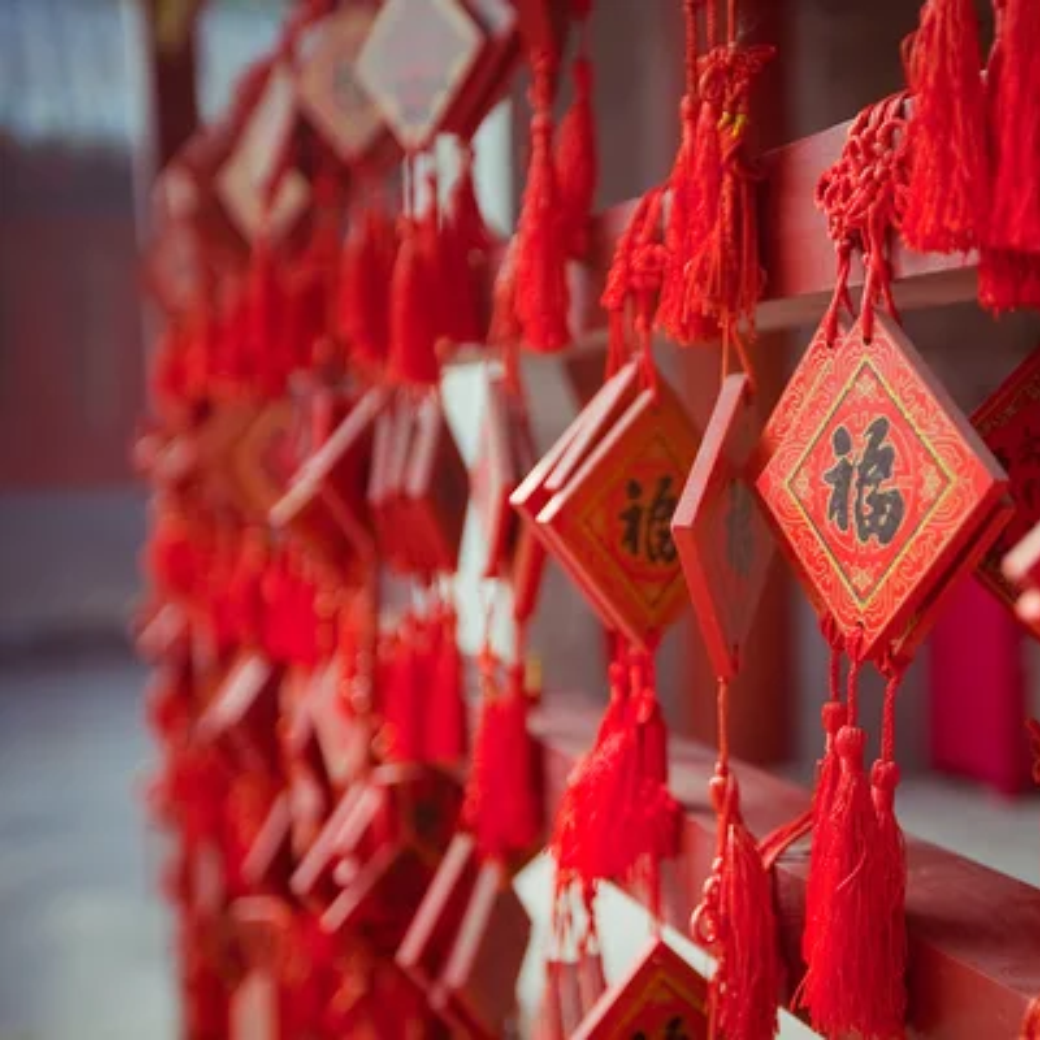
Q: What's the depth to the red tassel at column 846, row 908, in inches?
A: 29.8 inches, roughly.
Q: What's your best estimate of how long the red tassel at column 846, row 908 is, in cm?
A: Roughly 11.1 centimeters at its longest.
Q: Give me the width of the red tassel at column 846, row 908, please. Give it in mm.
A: 25 millimeters wide.
